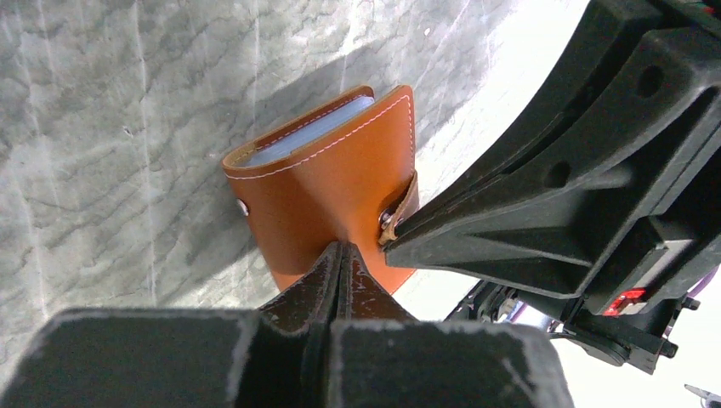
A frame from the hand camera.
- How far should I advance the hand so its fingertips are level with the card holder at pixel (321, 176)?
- 0.008 m
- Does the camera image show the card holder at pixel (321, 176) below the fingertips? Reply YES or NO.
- NO
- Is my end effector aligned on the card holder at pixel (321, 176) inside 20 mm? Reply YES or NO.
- NO
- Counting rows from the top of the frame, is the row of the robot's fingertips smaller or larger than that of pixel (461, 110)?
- larger
